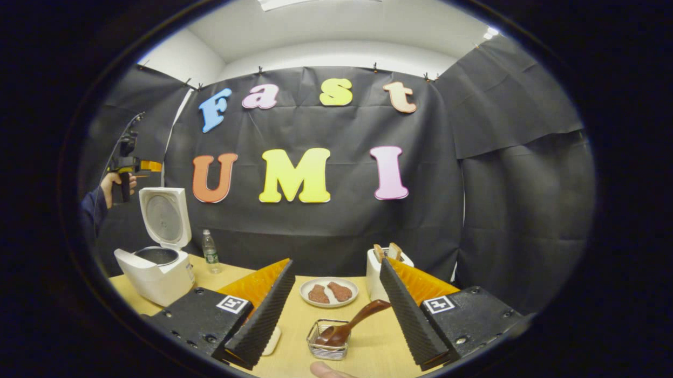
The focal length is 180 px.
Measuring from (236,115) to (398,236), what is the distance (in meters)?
1.205

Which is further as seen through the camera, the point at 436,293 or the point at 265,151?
the point at 265,151

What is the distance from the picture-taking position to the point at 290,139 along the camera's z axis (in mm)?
863

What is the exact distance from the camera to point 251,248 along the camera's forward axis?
29.76 inches

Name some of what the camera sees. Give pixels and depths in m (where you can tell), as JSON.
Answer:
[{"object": "small white dish", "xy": [271, 341]}, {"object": "white rice cooker", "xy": [155, 271]}, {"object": "water bottle", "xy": [209, 250]}, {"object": "plate", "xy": [330, 292], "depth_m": 0.528}, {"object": "wooden spoon", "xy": [355, 321], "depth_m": 0.211}, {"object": "white toaster", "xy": [375, 274]}]

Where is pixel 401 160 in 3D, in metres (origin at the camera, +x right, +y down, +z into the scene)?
(0.328, -0.163, 0.827)

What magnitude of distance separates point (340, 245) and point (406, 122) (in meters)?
0.836

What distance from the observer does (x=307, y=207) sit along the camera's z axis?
2.649ft

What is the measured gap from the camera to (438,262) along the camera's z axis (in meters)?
0.769

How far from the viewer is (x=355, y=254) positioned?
30.77 inches

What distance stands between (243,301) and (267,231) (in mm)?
790

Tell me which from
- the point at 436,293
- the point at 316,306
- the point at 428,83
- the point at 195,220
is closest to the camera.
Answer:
the point at 436,293

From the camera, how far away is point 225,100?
2.703 ft

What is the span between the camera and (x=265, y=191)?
81.8 cm

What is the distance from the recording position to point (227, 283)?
0.496m

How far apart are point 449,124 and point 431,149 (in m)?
0.273

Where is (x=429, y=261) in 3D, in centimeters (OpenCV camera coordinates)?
(51.0, 44.9, 77.2)

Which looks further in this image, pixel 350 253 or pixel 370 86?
pixel 370 86
